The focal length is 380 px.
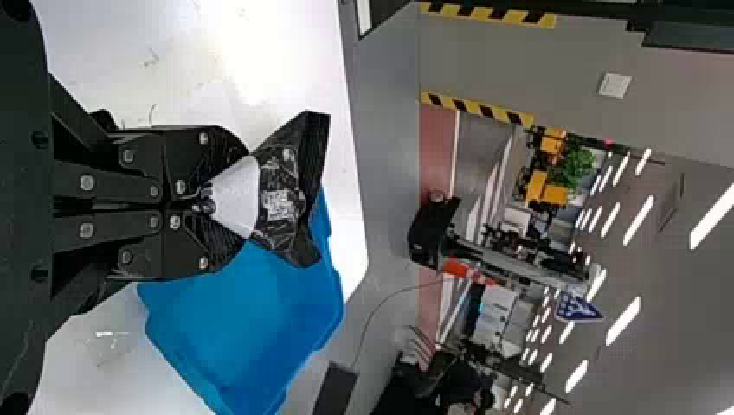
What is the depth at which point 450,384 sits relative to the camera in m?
4.22

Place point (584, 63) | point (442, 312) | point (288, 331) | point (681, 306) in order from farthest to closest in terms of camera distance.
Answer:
point (442, 312) → point (681, 306) → point (584, 63) → point (288, 331)

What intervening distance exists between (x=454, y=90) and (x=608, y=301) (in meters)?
5.59

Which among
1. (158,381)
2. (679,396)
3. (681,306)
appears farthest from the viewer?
(681,306)

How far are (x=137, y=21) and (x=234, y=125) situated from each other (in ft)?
0.44

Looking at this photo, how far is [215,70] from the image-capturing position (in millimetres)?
367

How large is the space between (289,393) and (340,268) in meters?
2.06

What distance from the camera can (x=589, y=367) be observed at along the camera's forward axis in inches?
228.13

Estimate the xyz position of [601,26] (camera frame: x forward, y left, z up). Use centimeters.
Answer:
(188.1, -118.7, 91.2)

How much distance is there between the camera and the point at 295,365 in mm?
586

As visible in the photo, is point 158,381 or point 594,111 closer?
point 158,381

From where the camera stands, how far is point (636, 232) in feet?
20.69

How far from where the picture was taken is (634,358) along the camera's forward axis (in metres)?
4.63

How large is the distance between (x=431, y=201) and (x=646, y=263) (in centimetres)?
405.3

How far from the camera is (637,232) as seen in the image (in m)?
6.25

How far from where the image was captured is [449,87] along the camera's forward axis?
100.67 inches

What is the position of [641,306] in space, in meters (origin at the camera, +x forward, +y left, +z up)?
(5.052, -3.730, -1.378)

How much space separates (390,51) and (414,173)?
118.3cm

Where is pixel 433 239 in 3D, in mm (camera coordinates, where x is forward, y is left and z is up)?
(3314, -584, -296)

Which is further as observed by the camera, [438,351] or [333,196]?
[438,351]

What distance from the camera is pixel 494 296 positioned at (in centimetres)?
926.7

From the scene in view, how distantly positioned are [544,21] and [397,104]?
3.095ft

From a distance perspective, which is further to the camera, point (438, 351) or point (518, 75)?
point (438, 351)
